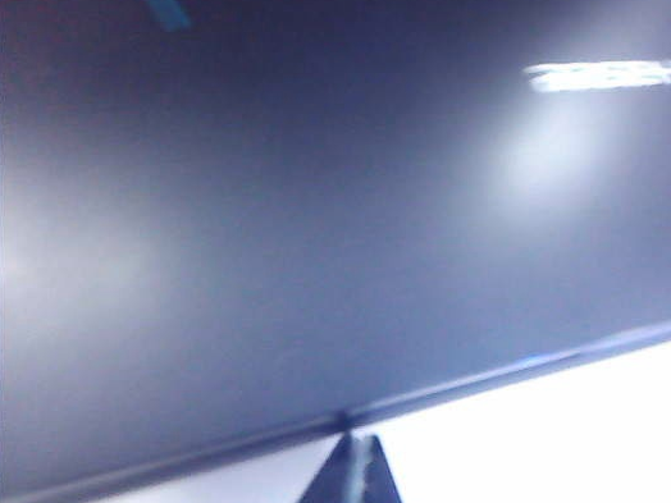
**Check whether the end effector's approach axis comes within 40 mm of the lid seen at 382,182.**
Yes.

